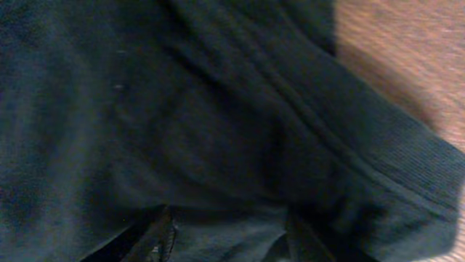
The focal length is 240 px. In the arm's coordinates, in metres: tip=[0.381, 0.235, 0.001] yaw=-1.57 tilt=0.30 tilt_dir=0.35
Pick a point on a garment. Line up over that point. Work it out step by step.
Garment: at (184, 105)
Where the gripper would land: (231, 212)
Gap right in the image ≈ -0.020 m
Gap up in the image ≈ 0.044 m
Image right, in the arm's axes = (cos(yaw), sin(yaw)) = (cos(-1.57), sin(-1.57)) = (0.001, -1.000)
Image up, in the arm's axes = (-sin(yaw), cos(yaw)) = (1.000, 0.001)
Move = gap right × image right + gap up × image up = -0.020 × (0.001, -1.000) + 0.044 × (1.000, 0.001) = (0.044, 0.020) m
Goal = tip + move = (0.381, 0.235) + (0.044, 0.020) = (0.425, 0.255) m
Distance to move = √(0.044² + 0.020²) = 0.048 m
Already lined up (within 0.02 m)? 0.048 ≥ 0.02, so no
